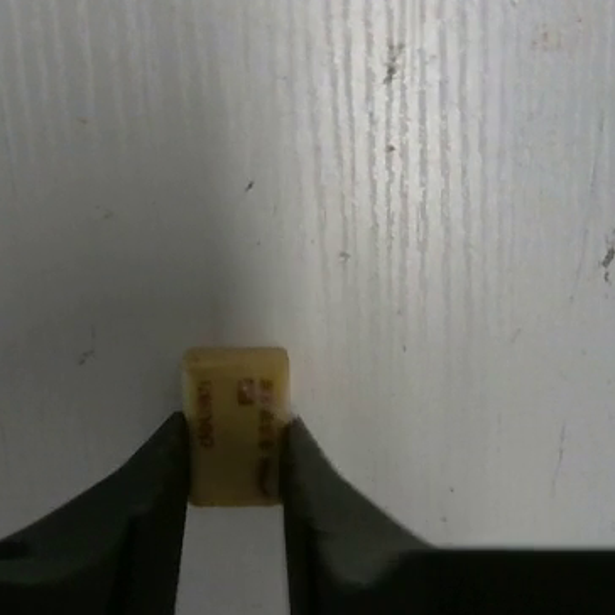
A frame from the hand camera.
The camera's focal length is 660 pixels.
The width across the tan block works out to 0.020 meters.
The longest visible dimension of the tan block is 0.033 meters.
